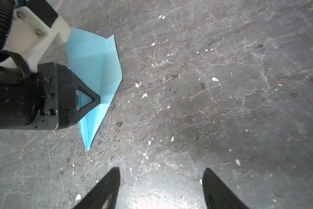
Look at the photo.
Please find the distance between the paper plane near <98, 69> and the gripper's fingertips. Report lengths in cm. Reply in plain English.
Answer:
Estimated at 21.8 centimeters.
